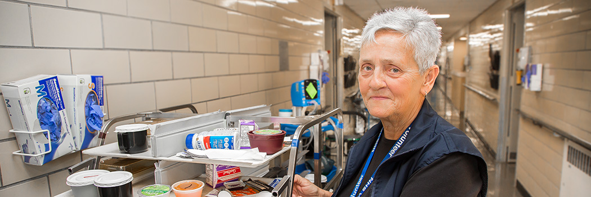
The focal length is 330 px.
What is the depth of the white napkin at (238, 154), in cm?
115.0
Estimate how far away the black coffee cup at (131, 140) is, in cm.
127.1
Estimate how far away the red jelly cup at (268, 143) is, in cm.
122.5
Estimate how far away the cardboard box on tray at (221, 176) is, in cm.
143.8
